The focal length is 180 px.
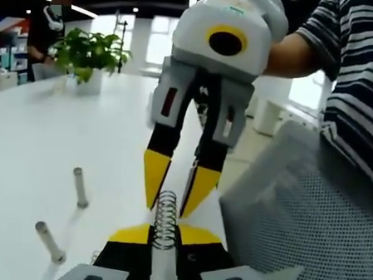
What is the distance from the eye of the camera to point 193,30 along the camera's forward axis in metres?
0.101

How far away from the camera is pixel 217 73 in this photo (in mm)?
146

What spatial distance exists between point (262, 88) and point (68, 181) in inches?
176.47

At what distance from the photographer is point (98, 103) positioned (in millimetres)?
612

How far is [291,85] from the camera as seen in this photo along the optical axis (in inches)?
129.17

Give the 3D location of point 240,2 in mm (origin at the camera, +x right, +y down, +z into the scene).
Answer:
(40, -95, 90)

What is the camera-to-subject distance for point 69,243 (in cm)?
13.5

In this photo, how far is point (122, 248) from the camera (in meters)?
0.070

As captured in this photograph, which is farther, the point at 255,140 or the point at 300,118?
the point at 255,140

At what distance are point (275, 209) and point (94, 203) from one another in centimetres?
23.8

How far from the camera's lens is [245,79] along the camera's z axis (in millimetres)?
143

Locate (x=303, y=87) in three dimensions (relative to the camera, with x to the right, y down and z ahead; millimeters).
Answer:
(2504, -1096, 3012)

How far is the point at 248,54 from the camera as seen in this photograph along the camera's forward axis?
0.110 metres

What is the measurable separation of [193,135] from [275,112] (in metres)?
2.911

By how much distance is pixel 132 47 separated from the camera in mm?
4190

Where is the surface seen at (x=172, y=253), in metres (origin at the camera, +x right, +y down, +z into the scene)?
(-0.013, 0.124, 0.165)

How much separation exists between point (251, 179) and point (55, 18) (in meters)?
1.534

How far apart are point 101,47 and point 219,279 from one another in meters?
0.845

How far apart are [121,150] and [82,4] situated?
5.332 metres

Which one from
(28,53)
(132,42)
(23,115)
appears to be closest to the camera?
(23,115)

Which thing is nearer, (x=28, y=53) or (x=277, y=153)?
(x=277, y=153)

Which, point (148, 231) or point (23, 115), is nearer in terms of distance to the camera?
point (148, 231)

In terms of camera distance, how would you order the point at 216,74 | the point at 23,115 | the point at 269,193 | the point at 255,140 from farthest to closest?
the point at 255,140 > the point at 23,115 > the point at 269,193 > the point at 216,74
